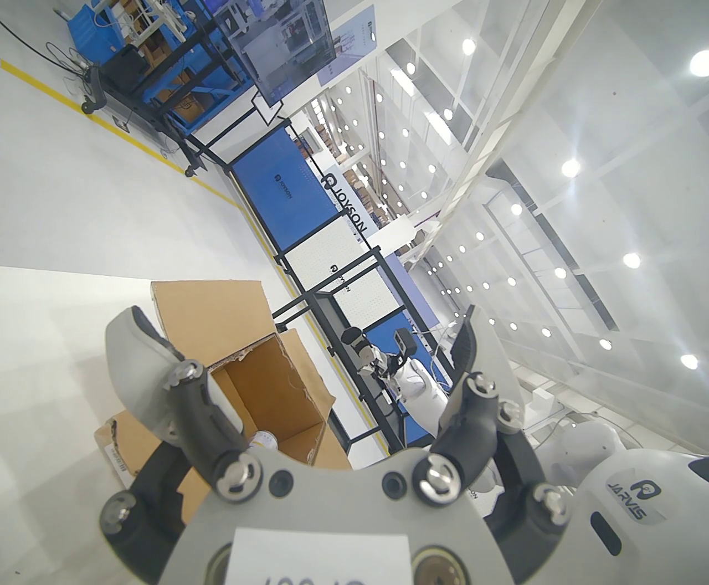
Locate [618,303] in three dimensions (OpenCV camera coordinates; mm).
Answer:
(4627, 100, 4090)

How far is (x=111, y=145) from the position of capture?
5.447 feet

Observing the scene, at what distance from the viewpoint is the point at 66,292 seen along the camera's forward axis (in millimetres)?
382

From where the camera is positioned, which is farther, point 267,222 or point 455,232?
point 455,232

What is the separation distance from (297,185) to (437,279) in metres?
4.442

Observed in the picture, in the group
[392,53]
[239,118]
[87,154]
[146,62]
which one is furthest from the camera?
[392,53]

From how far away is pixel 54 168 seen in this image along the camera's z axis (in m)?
1.147

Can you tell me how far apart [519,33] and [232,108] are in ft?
11.864

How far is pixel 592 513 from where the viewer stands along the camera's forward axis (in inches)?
13.31

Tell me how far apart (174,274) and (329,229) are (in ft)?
6.686

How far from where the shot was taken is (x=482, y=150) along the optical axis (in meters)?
4.299

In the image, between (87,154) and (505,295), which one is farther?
(505,295)

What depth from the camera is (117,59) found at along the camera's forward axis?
170.5 centimetres

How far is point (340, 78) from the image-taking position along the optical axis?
3.222 m

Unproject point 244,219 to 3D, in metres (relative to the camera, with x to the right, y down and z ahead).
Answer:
(-1.147, -0.941, 3.202)

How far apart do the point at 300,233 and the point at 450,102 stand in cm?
350.6

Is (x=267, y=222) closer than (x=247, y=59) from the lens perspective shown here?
No

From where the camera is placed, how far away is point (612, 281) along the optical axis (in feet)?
13.288

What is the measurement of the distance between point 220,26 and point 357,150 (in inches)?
182.32

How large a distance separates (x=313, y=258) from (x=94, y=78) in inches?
93.60

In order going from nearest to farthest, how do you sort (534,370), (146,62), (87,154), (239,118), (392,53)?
(87,154)
(146,62)
(239,118)
(392,53)
(534,370)

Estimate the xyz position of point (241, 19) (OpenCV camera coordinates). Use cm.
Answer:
(-70.1, -199.0, 175.6)

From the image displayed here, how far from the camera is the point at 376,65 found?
4450 mm
